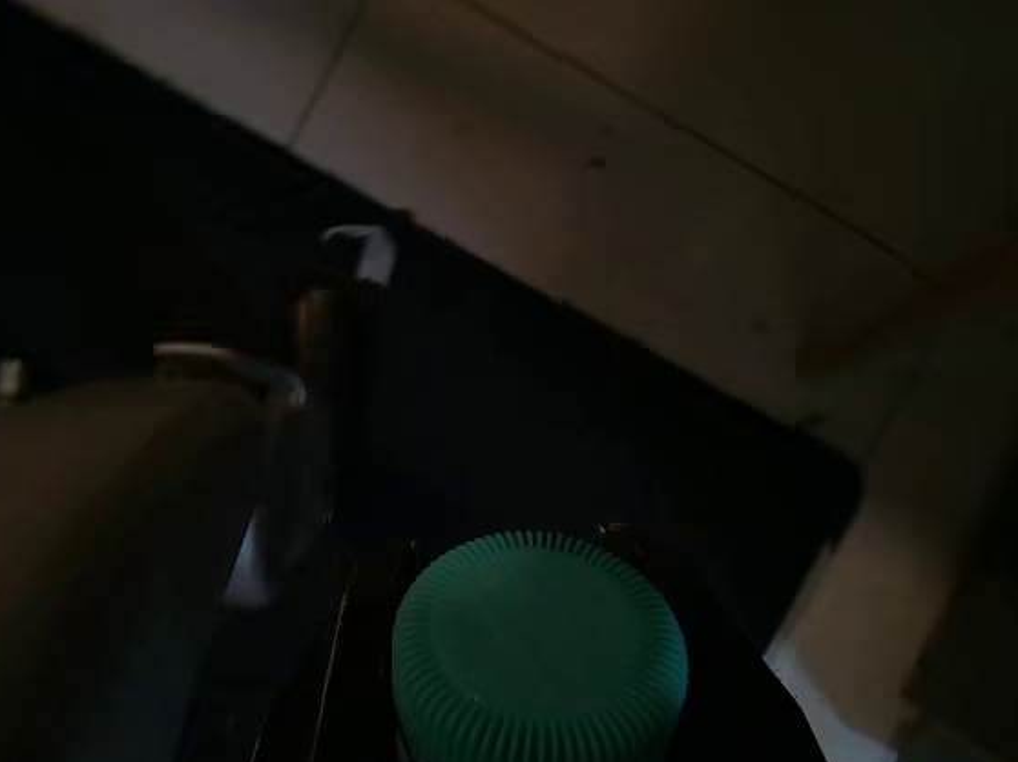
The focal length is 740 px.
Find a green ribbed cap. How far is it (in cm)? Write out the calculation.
Pixel: (540, 662)
Endpoints: (392, 642), (670, 732)
Span in the image = √((670 − 392)² + (732 − 642)²) = 292 px
Actual span ≈ 2.6 cm
Depth = focal length × actual span ÷ span in the image = 740 × 2.6 ÷ 292 = 6.6 cm
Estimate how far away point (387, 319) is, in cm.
61.2
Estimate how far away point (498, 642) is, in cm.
6.7
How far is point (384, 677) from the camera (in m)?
0.070
